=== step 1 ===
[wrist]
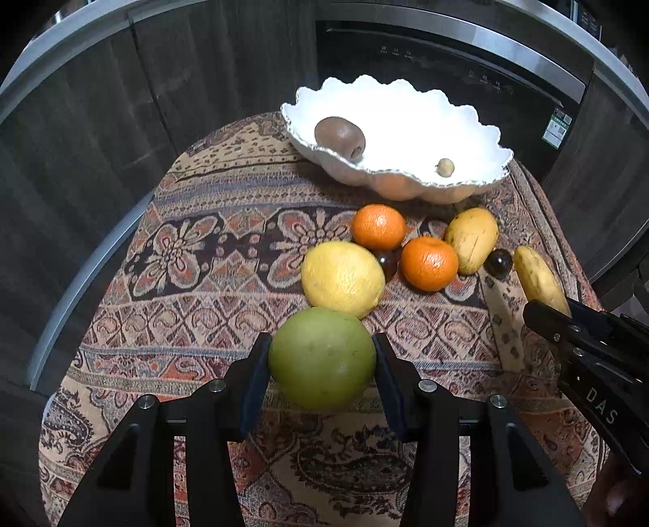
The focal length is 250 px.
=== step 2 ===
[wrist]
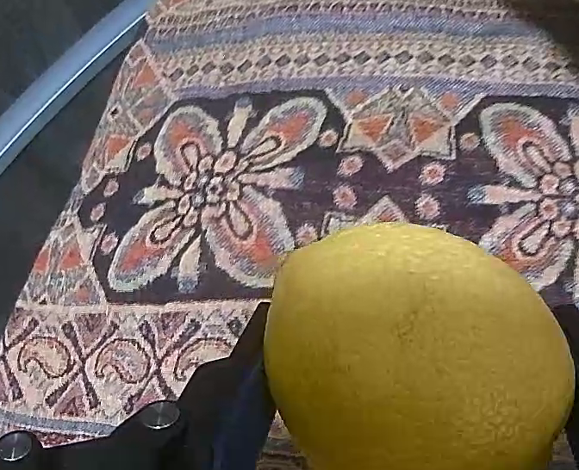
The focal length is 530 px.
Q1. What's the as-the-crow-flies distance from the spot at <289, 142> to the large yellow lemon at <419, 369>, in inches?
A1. I'd say 6.4 inches.

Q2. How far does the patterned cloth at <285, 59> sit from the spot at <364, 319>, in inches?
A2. It comes to 7.6 inches.

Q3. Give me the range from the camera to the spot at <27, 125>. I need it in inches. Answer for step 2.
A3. Maybe 15.2 inches.

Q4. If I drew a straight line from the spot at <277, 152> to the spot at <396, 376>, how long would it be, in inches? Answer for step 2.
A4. Around 6.2 inches.

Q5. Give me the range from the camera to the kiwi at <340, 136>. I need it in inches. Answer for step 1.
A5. 9.6 inches or so.

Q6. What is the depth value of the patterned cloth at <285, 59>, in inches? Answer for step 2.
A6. Roughly 9.7 inches from the viewpoint.

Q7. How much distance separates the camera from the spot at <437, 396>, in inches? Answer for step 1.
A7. About 2.6 inches from the camera.

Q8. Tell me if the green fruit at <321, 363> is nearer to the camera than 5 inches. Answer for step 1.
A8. yes

